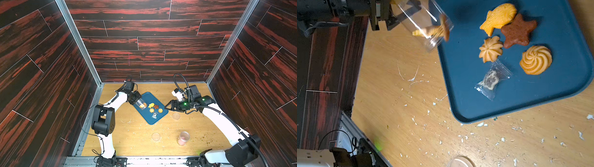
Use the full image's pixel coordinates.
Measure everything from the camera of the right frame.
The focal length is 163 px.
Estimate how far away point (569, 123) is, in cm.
22.7
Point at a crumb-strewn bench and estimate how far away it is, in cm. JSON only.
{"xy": [516, 160], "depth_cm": 27.0}
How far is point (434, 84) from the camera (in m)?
0.393
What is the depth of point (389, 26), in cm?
30.4
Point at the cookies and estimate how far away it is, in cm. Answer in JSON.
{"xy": [518, 32], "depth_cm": 25.5}
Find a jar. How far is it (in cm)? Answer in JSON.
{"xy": [425, 24], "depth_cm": 27.2}
